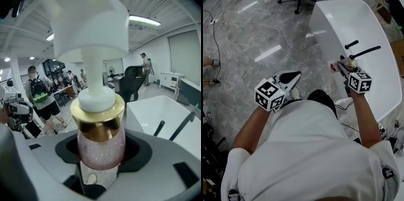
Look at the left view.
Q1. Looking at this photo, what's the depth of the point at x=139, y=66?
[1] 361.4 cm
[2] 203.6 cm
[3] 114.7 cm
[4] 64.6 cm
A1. 4

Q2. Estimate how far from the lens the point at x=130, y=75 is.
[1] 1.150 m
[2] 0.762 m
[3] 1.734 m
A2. 2

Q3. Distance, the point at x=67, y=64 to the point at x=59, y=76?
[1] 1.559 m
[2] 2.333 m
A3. 1

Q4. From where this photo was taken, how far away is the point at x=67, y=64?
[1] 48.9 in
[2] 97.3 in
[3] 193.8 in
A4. 3

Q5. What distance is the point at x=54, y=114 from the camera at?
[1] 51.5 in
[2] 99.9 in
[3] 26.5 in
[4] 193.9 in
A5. 1

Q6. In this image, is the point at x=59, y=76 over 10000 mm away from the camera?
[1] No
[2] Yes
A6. 1

